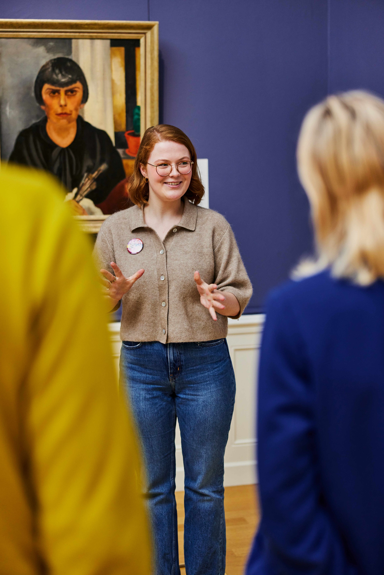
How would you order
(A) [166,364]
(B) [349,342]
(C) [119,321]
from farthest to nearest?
(C) [119,321], (A) [166,364], (B) [349,342]

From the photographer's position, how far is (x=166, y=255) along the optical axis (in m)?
2.08

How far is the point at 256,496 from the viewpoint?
108 inches

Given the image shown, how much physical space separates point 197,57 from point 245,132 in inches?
21.0

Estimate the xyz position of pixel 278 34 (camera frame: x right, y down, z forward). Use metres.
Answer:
(0.54, -1.58, 3.30)

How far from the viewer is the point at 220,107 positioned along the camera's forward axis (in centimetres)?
328

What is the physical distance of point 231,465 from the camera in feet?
11.2

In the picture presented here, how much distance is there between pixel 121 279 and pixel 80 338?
62.6 inches

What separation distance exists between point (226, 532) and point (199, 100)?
2491mm

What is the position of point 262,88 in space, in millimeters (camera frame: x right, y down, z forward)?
(445, -1249, 3324)

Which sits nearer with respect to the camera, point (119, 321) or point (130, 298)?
point (130, 298)

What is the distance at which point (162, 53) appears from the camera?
10.3 ft

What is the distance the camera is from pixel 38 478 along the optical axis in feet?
1.43

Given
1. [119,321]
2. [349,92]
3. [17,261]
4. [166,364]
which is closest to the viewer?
[17,261]

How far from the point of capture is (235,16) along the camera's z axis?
323 cm

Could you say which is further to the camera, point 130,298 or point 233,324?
point 233,324

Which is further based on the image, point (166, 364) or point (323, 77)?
point (323, 77)

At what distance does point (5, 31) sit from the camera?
2.91 meters

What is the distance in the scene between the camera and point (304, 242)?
3.48 metres

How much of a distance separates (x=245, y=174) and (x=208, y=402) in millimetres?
1781

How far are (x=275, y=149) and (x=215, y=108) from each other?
0.47 meters

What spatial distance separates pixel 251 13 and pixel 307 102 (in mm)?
640

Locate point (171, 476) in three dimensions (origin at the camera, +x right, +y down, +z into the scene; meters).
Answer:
(-0.08, 0.76, 2.12)
